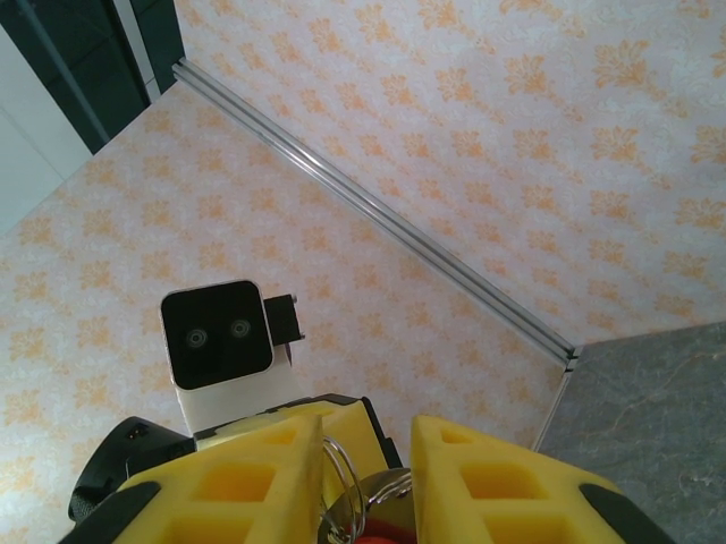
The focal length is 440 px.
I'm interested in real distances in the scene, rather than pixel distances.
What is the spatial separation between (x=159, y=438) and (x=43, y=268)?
65.0cm

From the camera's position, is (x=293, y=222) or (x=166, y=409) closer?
(x=166, y=409)

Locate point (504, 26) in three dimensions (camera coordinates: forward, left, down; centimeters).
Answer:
(44.9, -14.0, -24.7)

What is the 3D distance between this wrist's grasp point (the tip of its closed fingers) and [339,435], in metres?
0.028

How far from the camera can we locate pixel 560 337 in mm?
876

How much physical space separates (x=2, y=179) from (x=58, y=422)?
203.0 centimetres

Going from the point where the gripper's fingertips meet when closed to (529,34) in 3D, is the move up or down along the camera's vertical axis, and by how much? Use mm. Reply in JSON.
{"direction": "up", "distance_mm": 270}

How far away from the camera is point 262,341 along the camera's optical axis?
0.188 meters

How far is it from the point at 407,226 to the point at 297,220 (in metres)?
0.212

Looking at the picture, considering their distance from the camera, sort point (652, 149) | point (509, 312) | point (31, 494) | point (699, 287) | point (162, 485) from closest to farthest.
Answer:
1. point (162, 485)
2. point (652, 149)
3. point (699, 287)
4. point (31, 494)
5. point (509, 312)

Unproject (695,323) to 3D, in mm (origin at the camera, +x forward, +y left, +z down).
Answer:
(615, -460, 77)

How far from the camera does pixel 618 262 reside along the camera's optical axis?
0.622m

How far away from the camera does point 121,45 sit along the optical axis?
2292mm

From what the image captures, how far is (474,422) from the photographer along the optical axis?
2.697 ft

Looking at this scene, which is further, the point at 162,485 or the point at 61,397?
the point at 61,397

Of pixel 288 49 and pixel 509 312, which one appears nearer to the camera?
pixel 288 49

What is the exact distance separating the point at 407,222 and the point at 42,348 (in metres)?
0.652

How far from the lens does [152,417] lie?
2.298ft

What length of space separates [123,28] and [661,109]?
8.256 ft

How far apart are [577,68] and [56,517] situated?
891 millimetres

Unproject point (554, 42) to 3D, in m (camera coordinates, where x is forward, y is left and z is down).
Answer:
(0.433, -0.184, -0.223)

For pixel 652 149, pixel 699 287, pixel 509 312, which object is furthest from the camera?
pixel 509 312

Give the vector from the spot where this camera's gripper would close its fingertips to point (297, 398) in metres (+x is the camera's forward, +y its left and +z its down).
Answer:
(0.094, 0.030, 0.020)

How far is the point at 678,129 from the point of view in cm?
43.1

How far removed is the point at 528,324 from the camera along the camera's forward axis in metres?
0.878

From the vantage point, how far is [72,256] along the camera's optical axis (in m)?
0.736

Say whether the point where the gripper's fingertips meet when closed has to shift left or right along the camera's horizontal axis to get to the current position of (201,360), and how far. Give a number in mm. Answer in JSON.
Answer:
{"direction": "left", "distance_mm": 68}
